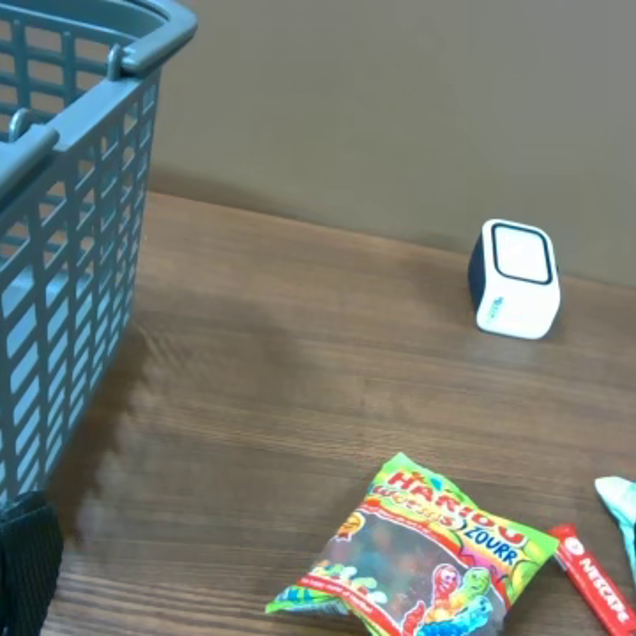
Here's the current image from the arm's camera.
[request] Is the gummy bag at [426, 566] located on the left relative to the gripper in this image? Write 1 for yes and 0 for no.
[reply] 0
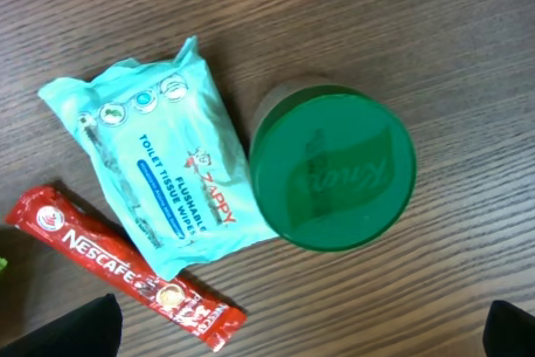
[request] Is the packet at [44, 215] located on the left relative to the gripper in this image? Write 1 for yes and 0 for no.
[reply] 1
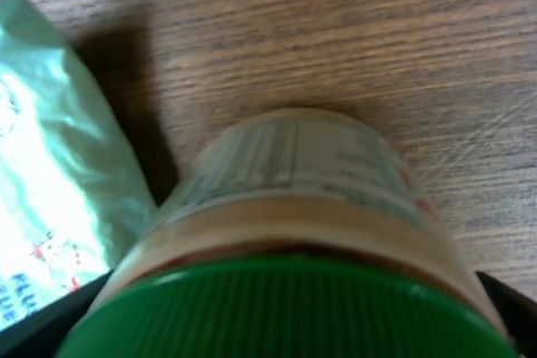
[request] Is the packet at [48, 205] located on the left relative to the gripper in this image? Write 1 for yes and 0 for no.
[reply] 1
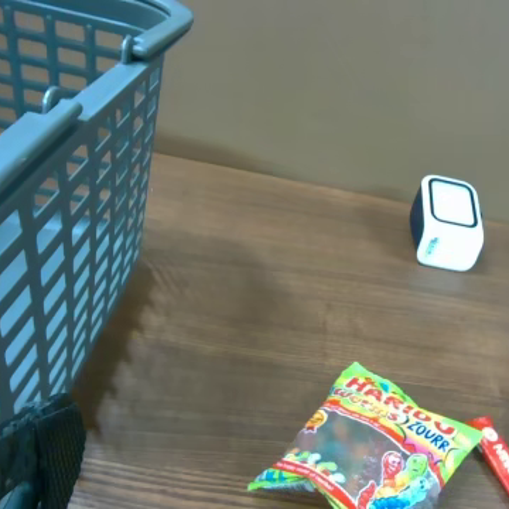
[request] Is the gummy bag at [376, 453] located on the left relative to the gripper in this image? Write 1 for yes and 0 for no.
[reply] 0
